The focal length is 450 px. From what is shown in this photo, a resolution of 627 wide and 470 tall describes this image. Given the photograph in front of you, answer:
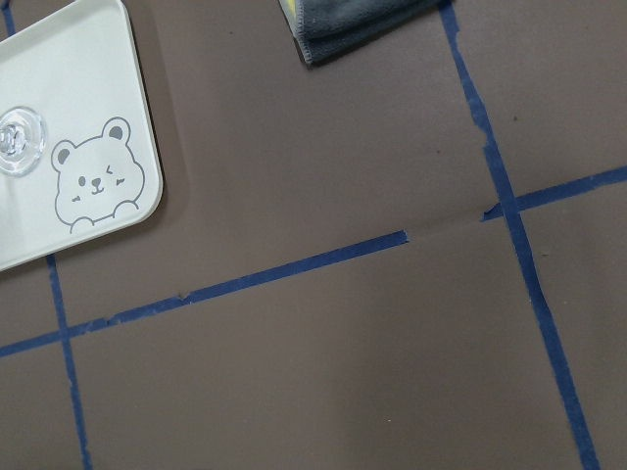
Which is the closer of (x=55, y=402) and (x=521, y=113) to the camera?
(x=521, y=113)

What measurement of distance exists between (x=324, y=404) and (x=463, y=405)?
10.0 centimetres

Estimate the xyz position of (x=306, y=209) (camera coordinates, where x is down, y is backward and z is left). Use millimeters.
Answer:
(-19, -356, 7)

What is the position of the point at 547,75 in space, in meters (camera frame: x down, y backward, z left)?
(-0.108, -0.309, -0.159)

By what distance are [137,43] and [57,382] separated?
0.323m

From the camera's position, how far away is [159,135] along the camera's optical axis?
1.322 feet

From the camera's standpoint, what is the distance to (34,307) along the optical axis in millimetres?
434

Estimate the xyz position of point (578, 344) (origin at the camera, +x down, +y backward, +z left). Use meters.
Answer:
(0.072, -0.293, -0.171)

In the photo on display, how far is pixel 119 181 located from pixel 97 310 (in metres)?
0.119

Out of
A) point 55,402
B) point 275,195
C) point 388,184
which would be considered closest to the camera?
point 388,184

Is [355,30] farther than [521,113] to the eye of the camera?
Yes

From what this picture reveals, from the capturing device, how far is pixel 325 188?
0.352 m

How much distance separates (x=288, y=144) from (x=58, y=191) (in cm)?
23.5

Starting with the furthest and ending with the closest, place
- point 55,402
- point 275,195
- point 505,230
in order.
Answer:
1. point 55,402
2. point 275,195
3. point 505,230

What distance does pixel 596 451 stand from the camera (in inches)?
11.26

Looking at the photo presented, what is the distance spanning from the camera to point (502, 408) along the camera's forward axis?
30.5 cm

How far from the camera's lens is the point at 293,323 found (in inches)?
13.91

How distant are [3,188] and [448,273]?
1.426 feet

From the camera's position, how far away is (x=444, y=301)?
1.051 ft

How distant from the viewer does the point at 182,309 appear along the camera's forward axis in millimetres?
384

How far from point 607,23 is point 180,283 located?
14.53 inches

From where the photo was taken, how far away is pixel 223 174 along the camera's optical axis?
38.0 cm

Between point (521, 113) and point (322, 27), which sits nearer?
point (521, 113)
